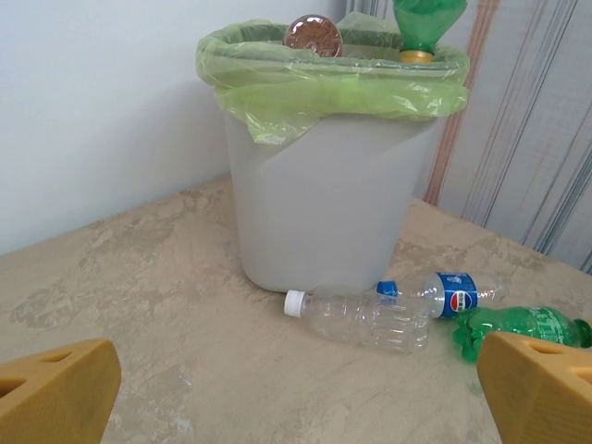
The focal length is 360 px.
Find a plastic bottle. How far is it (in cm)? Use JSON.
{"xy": [344, 314], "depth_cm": 40.0}
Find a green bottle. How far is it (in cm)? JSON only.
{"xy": [543, 323], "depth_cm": 38.6}
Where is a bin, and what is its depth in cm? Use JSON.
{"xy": [329, 134], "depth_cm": 32.6}
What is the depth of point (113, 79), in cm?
55.3
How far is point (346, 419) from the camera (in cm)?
35.1
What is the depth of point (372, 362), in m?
0.406
